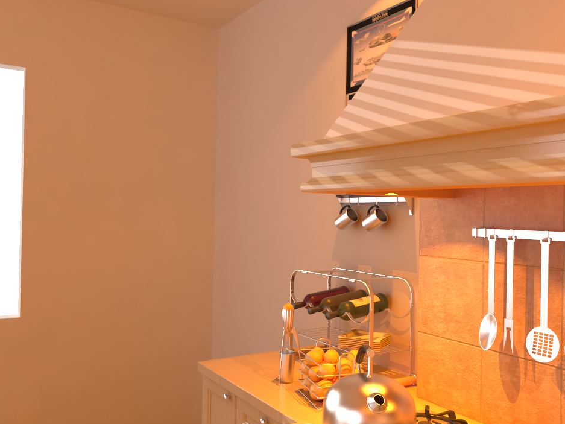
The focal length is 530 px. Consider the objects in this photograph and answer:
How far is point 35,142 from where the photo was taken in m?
2.95

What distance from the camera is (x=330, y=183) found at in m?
1.35

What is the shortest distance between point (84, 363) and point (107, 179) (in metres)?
1.07

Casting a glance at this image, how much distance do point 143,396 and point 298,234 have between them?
1.50m

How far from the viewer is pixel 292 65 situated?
2.76 meters

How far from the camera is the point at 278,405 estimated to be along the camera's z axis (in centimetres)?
170

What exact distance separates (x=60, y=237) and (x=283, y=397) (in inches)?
72.1

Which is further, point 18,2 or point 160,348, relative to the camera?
point 160,348

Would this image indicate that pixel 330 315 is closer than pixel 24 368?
Yes

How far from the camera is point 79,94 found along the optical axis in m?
3.07

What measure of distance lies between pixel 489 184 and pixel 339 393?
2.18 ft

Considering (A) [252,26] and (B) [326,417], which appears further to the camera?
(A) [252,26]

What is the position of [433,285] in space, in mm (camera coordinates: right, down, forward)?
(494, 241, 1746)

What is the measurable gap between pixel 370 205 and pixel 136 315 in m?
1.74

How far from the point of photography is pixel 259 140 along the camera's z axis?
3040 mm

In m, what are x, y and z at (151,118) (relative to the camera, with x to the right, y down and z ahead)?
(-0.81, -0.57, 3.30)

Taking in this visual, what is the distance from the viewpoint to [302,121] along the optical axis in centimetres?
268

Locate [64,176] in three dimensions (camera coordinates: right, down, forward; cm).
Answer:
(-123, -20, 303)

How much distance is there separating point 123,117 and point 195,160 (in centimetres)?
52

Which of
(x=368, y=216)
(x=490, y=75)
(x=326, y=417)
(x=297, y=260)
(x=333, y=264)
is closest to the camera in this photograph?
(x=490, y=75)

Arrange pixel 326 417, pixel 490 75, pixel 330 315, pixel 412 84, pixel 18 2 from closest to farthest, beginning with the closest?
pixel 490 75 → pixel 412 84 → pixel 326 417 → pixel 330 315 → pixel 18 2

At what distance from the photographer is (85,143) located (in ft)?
10.1

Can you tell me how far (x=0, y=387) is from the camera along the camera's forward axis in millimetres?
2869
